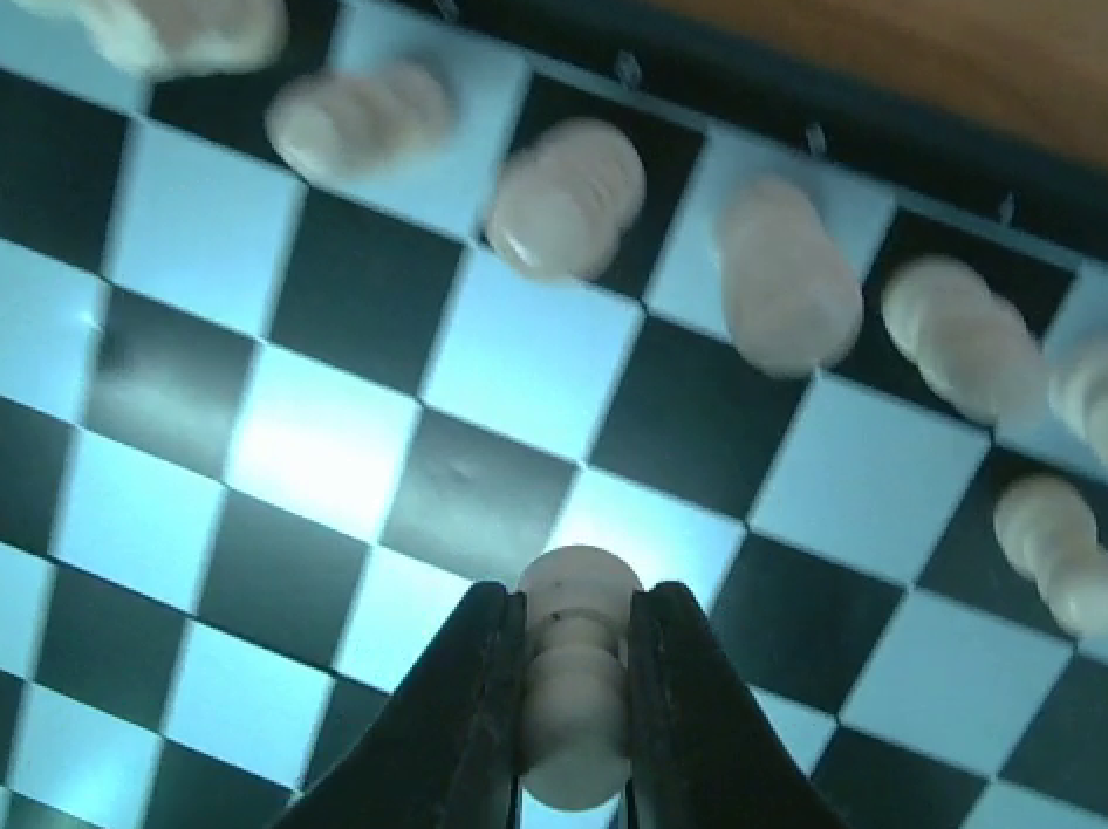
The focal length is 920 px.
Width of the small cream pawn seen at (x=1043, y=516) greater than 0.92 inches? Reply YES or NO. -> NO
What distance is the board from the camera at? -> About 6.9 inches
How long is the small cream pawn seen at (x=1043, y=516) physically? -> About 1.1 inches
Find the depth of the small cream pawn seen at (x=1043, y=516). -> About 5.9 inches
